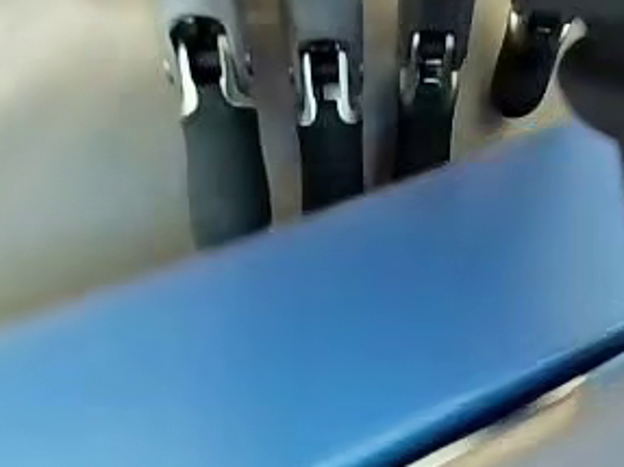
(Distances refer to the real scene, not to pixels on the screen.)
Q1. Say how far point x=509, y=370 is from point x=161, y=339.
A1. 5.4 centimeters.

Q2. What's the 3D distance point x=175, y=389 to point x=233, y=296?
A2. 1.8 centimeters.

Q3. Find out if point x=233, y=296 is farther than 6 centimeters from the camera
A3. Yes.

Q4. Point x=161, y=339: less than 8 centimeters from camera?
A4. No.

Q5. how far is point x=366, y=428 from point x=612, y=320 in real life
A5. 4.4 centimeters.

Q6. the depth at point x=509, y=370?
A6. 10.1 centimeters.

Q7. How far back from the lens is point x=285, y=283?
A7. 10.9 centimeters.

